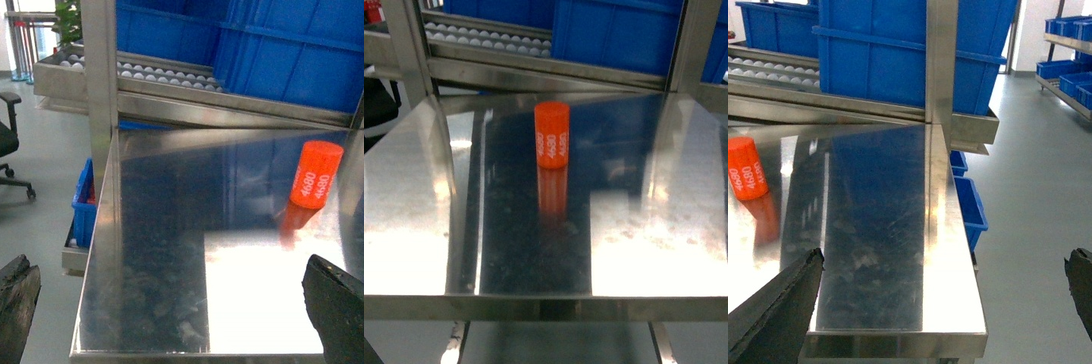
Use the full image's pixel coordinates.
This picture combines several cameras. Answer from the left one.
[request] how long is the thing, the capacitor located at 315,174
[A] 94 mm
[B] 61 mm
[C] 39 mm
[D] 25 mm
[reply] [A] 94 mm
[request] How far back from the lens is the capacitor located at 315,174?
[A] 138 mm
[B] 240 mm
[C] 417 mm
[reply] [C] 417 mm
